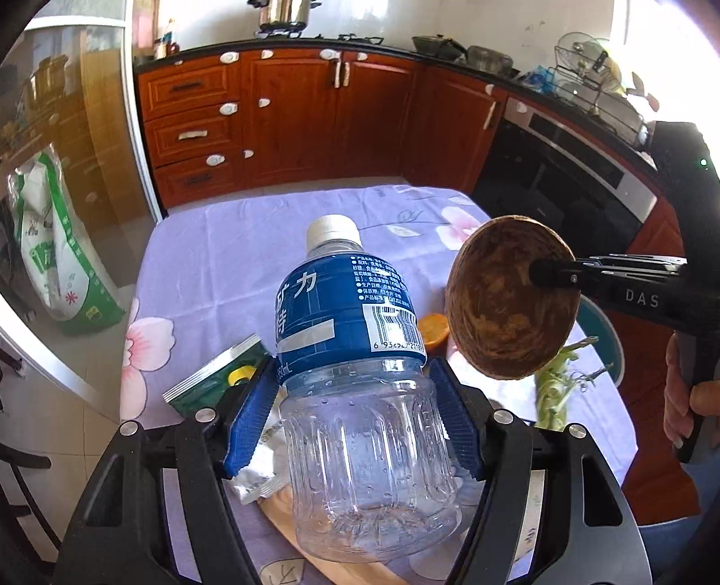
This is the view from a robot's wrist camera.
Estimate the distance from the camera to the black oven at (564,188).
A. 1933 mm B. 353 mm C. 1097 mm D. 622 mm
D.
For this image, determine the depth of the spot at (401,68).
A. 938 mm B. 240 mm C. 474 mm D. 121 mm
A.
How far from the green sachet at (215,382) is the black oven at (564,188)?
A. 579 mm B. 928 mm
B.
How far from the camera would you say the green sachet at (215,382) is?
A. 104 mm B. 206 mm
B.
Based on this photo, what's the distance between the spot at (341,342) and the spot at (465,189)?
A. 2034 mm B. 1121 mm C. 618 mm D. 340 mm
B.
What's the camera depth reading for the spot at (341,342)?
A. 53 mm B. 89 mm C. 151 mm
B.
